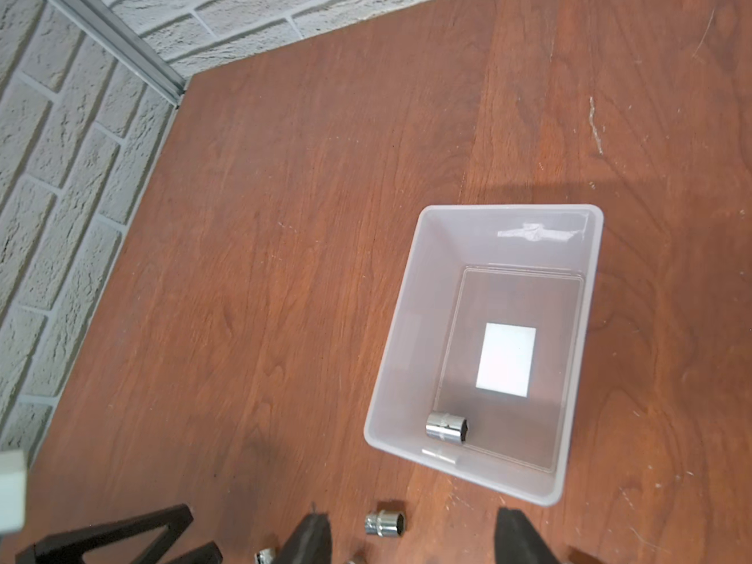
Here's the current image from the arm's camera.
From this photo, how wide is the white square? Give it in centimeters. Round it. Digits only.
4
Distance, the white square seen at (505,360) to the box seen at (419,335)? Give it in centimeters. Round it. Digits only.
6
